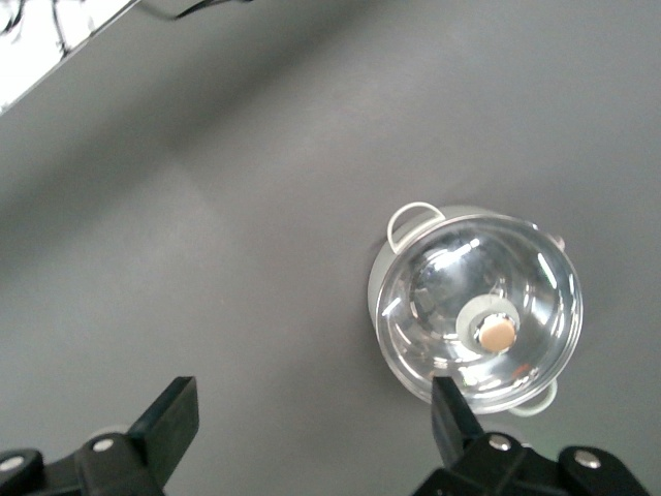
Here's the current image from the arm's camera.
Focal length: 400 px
Nearer to camera: point [66, 465], or point [34, 168]? Answer in a sentence.
Point [66, 465] is closest.
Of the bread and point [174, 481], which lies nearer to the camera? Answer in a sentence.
I can't find the bread in this picture.
Locate the grey pot with one point.
[477, 312]
Checking: how far is point [497, 102] from my camera right now (cm)? Tell me briefly.
55.8 cm or so.
